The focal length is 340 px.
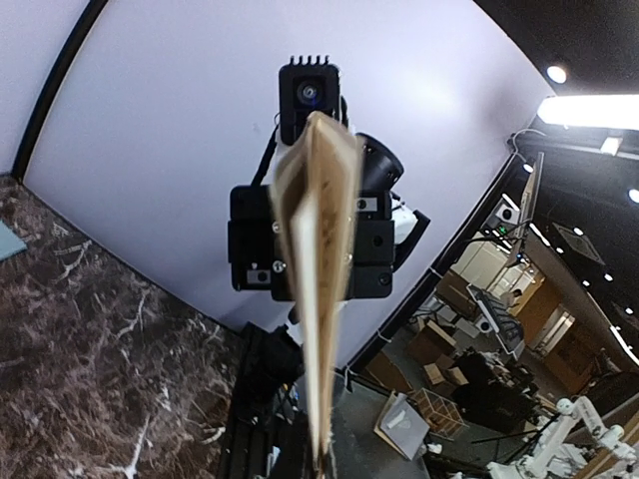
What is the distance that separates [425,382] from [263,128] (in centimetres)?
331.2

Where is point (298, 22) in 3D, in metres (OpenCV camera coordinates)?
(-0.027, -0.449, 0.607)

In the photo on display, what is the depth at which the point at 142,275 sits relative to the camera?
2.266 ft

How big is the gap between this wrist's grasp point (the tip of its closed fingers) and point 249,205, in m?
0.14

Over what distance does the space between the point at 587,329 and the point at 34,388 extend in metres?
6.31

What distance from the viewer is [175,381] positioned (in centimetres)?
49.9

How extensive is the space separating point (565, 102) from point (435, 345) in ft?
11.45

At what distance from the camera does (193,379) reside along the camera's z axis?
528mm

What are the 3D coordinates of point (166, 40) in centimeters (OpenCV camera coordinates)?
(-31.0, -42.9, 60.2)

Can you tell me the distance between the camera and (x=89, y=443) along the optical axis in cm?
30.7

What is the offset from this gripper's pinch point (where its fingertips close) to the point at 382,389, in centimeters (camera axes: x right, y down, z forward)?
(20.1, 36.8, 80.7)

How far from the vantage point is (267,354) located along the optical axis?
1.795 feet

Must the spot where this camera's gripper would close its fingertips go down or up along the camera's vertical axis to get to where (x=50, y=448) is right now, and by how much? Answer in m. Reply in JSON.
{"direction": "down", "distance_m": 0.185}

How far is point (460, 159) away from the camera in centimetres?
69.9

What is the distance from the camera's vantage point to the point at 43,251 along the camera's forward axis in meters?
0.51

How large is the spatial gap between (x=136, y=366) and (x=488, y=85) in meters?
0.89

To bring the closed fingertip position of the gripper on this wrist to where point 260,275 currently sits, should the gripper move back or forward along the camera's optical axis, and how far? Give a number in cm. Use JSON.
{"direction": "forward", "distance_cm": 11.6}

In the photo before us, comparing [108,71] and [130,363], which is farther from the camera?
[108,71]

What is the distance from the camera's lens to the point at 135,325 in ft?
1.78

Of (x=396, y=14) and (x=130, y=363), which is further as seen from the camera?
(x=396, y=14)

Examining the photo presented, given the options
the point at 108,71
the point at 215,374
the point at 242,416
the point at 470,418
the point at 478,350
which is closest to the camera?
the point at 242,416

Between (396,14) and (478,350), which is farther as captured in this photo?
(478,350)

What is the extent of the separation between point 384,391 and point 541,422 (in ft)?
12.12

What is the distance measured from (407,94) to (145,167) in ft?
1.92

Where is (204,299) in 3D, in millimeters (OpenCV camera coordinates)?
(-250, 138, 768)

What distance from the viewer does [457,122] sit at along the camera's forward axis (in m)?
0.68

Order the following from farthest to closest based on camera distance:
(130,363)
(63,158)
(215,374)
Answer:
(63,158) > (215,374) > (130,363)
